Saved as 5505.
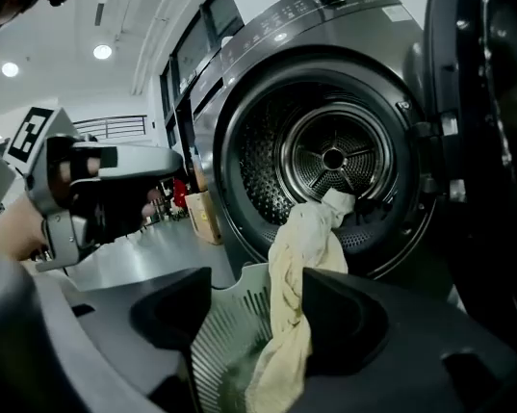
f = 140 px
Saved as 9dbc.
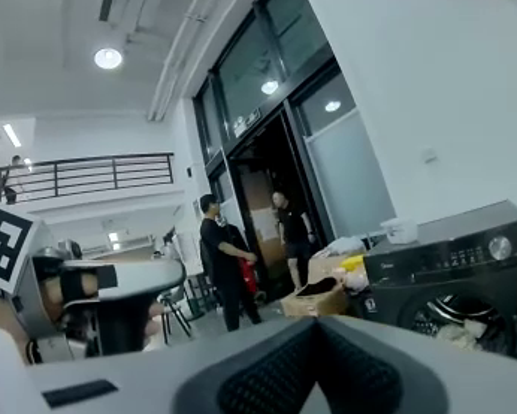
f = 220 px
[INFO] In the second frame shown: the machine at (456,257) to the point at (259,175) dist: 3559 mm
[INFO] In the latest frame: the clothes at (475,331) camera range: 559 mm
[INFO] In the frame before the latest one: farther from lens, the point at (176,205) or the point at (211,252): the point at (176,205)
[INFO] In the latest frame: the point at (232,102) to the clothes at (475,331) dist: 4402 mm
